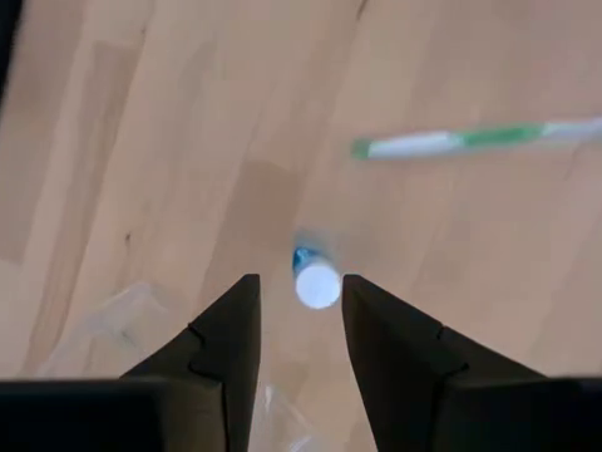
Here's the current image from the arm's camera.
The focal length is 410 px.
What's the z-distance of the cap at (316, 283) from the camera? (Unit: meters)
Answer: 0.205 m
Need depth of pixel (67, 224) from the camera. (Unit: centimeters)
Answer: 29.4 cm
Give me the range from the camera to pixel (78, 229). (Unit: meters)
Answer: 0.294 m
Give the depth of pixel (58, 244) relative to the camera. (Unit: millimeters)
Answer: 296 mm
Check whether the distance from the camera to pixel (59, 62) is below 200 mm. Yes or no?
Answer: no
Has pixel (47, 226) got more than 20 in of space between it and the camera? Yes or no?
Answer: no
